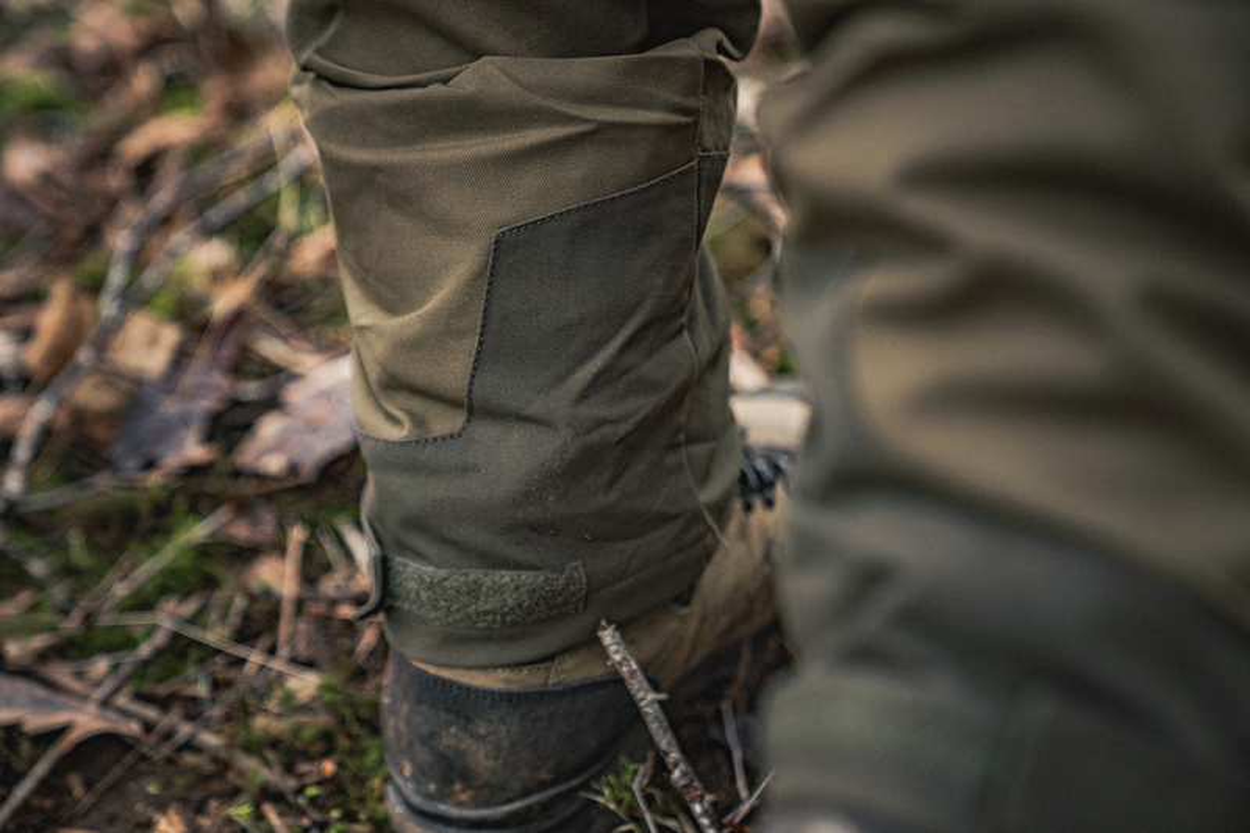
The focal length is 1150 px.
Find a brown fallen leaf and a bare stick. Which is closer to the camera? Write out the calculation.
Brown fallen leaf: pixel (180, 411), depth ≈ 65.6 cm
Bare stick: pixel (236, 649), depth ≈ 54.9 cm
Depths: 54.9 < 65.6
Answer: bare stick
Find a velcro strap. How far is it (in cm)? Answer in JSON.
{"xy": [483, 594], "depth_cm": 43.2}
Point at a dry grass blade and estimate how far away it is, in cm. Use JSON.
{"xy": [166, 557], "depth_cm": 59.0}
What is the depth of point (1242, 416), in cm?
26.7
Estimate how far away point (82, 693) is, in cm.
52.9
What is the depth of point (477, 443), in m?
0.420
